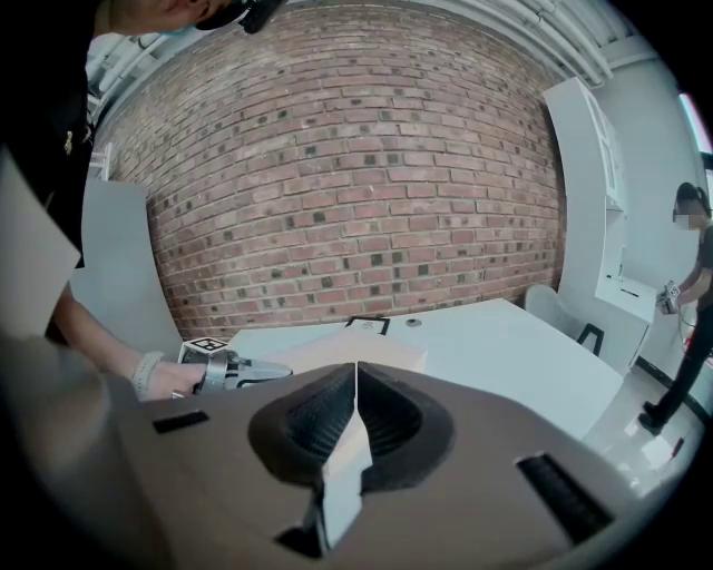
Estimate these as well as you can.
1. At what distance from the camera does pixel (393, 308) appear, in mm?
approximately 670 mm
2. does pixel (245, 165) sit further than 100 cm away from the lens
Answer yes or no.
no
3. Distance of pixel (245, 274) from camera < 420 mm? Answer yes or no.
no
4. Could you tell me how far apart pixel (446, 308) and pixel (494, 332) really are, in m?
approximately 0.219 m
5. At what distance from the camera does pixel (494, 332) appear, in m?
approximately 0.456 m
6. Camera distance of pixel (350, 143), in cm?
approximately 48.2 cm
